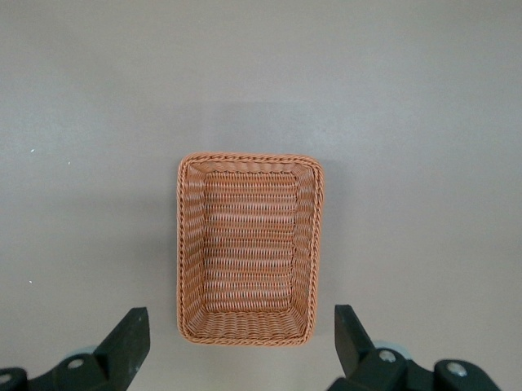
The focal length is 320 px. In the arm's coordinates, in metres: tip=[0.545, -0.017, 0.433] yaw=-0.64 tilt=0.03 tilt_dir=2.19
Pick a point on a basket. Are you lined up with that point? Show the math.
Basket: pixel (249, 208)
Where the gripper would land: (260, 204)
Gap right in the picture: about -0.022 m
Gap up in the picture: about -0.006 m
Picture right, in the arm's axes = (cos(yaw), sin(yaw)) = (cos(-0.64), sin(-0.64)) = (0.802, -0.597)
Picture up, in the arm's axes = (-sin(yaw), cos(yaw)) = (0.597, 0.802)
Move = gap right * picture right + gap up * picture up = -0.022 * (0.802, -0.597) + (-0.006) * (0.597, 0.802) = (-0.021, 0.008) m
Target = tip + move = (0.545, -0.017) + (-0.021, 0.008) = (0.524, -0.009) m
Length of the move = sqrt((-0.021)^2 + 0.008^2) = 0.022 m
Lined up (within 0.02 m)? 0.022 >= 0.02, so no
